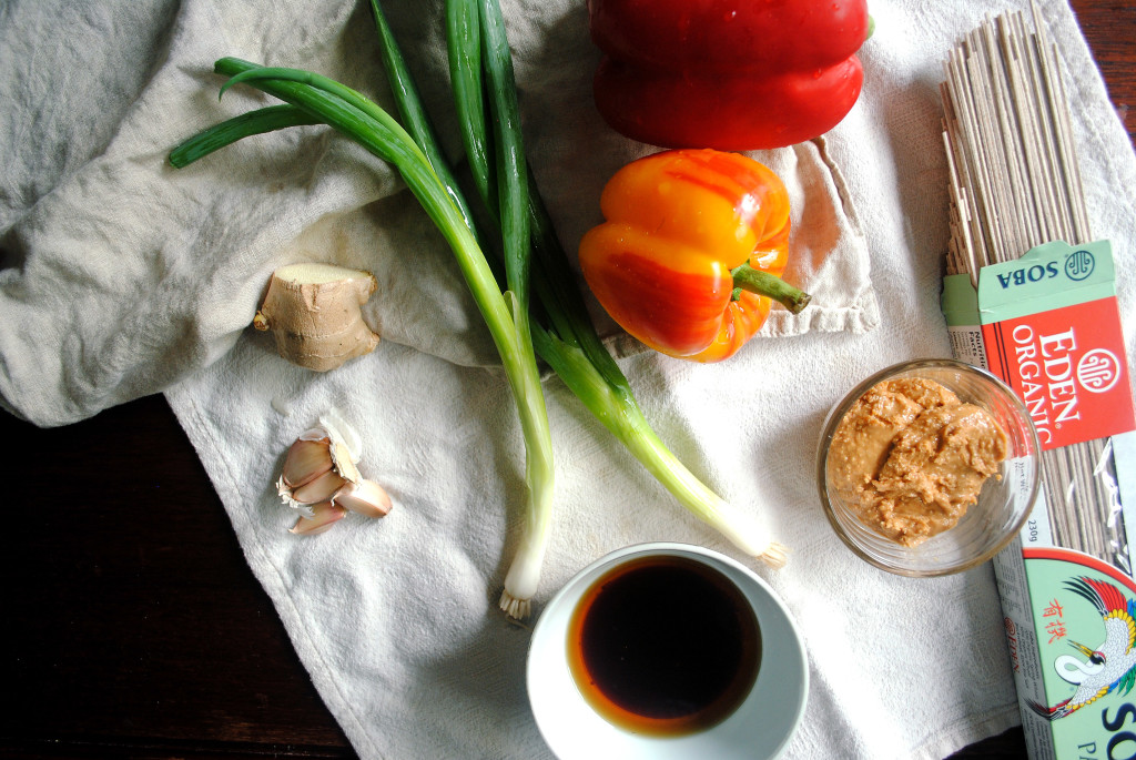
The width of the orange bell pepper seen at 691,251 is 80 millimeters.
The breadth of the chunky peanut butter seen at 913,457 is about 69 millimeters.
The estimated depth of the ginger root from the camera is 338 millimeters.
Edge to edge, the glass bowl seen at 979,516 spans 87 millimeters.
